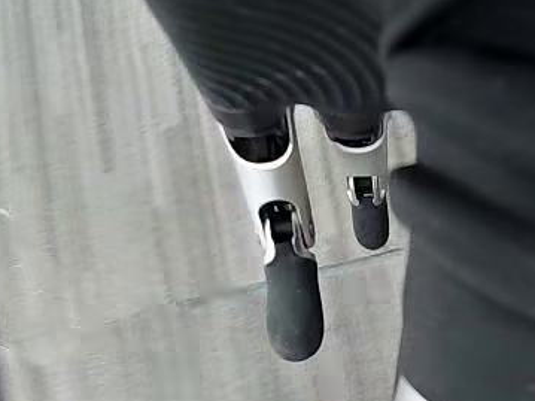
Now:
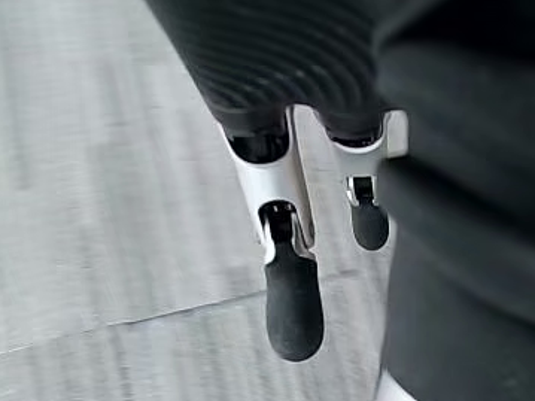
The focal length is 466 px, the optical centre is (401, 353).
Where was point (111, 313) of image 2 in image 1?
[179, 290]
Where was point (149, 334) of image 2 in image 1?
[211, 310]
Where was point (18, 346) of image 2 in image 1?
[107, 318]
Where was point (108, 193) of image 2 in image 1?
[176, 174]
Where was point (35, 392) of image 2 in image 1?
[120, 360]
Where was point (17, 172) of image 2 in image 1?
[102, 157]
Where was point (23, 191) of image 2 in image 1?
[107, 175]
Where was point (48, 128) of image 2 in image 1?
[126, 113]
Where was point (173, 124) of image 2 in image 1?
hidden
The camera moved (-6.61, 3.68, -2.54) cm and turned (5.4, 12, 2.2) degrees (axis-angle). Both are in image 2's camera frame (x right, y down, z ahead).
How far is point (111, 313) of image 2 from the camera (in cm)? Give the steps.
Match in image 1: (179, 290)
Lens distortion: small
Corrected for the turn = (179, 290) rotated by (-5.4, -12, -2.2) degrees = (45, 341)
Disparity in x = 45 − 111 = -66 px
Pixels from centre = 45 − 401 = -356 px
Depth = (focal length × move right − pixels from centre × move ahead) ÷ disparity = (466 × (-6.61) − (-356) × (-2.54)) ÷ (-66) = (-3080.26 − 904.24) ÷ (-66) = -3984.5 ÷ (-66) = 60.4 cm
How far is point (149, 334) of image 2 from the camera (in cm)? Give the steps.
Match in image 1: (211, 310)
Lens distortion: small
Corrected for the turn = (211, 310) rotated by (-5.4, -12, -2.2) degrees = (85, 362)
Disparity in x = 85 − 149 = -64 px
Pixels from centre = 85 − 401 = -316 px
Depth = (focal length × move right − pixels from centre × move ahead) ÷ disparity = (466 × (-6.61) − (-316) × (-2.54)) ÷ (-64) = (-3080.26 − 802.64) ÷ (-64) = -3882.9 ÷ (-64) = 60.7 cm
